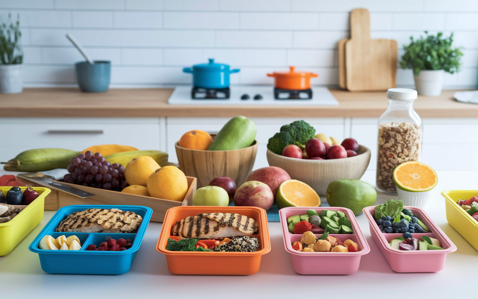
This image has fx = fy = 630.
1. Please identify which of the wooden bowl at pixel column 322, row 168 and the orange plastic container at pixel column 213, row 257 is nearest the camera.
Comparing how far the wooden bowl at pixel column 322, row 168 and the orange plastic container at pixel column 213, row 257 are from the camera, the nearer is the orange plastic container.
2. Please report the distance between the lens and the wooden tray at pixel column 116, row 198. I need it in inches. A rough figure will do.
From where the picture was taken, the wooden tray at pixel column 116, row 198 is about 48 inches away.
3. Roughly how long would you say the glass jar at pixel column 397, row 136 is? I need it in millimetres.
Along its longest axis, the glass jar at pixel column 397, row 136 measures 219 millimetres.
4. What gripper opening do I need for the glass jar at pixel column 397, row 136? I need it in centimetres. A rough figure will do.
The true width of the glass jar at pixel column 397, row 136 is 9 centimetres.
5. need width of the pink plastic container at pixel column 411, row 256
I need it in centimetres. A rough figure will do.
Edge to edge, the pink plastic container at pixel column 411, row 256 spans 13 centimetres.
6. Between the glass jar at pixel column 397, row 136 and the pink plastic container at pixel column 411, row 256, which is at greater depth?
Looking at the glass jar at pixel column 397, row 136 and the pink plastic container at pixel column 411, row 256, the one further back is the glass jar.
